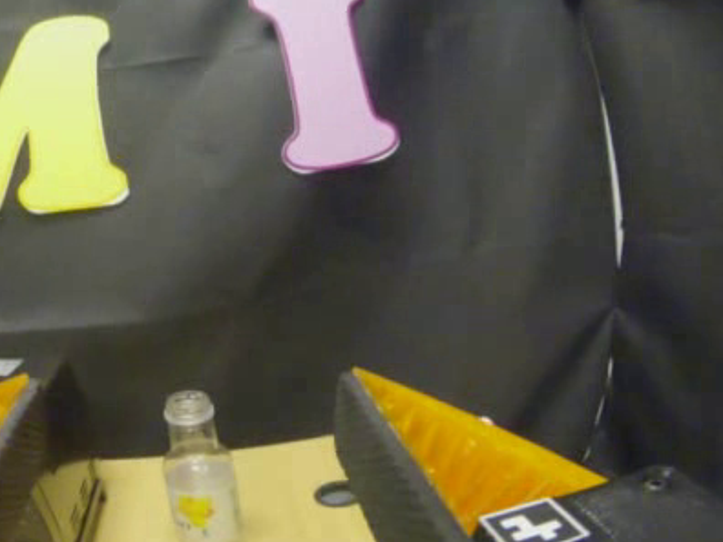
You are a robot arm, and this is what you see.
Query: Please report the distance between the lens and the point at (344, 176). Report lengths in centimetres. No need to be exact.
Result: 77
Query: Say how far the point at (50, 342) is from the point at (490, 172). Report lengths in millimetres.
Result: 667
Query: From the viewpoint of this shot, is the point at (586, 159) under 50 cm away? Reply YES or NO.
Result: NO.
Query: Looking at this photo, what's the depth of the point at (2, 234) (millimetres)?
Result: 659
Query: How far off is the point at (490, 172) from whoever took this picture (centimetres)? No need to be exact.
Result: 83
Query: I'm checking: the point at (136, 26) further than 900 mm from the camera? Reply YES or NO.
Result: NO.
